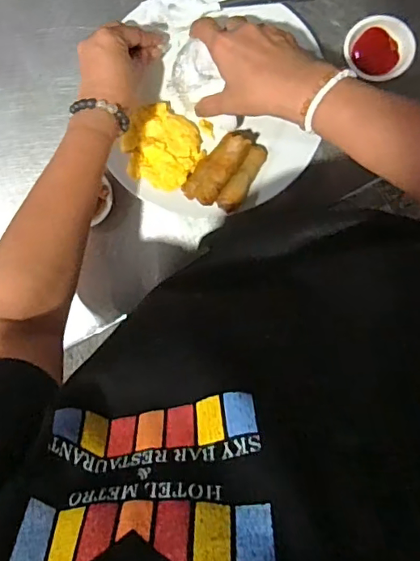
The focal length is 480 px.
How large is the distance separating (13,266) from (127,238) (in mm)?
229

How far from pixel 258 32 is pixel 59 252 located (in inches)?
10.23

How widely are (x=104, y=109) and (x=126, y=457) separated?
318 millimetres

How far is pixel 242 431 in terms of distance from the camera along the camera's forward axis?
0.21m

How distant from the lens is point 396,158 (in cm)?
37.6

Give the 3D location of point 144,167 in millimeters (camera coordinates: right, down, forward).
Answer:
(-74, -128, 521)

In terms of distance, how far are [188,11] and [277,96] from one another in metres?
0.19

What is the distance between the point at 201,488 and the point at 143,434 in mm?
39

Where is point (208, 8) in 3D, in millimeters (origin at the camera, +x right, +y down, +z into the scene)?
(-1, -306, 511)

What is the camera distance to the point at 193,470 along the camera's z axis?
0.21 m

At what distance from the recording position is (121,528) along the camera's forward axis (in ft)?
0.62

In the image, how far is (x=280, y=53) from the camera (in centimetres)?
40.5

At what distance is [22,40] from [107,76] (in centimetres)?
19.1

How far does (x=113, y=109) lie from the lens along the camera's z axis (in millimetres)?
427

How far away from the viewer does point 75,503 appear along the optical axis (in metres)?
0.20

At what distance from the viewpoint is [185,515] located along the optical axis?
0.19 metres

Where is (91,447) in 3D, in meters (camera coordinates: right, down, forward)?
(-0.054, 0.072, 0.222)

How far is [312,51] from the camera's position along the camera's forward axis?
0.52 metres
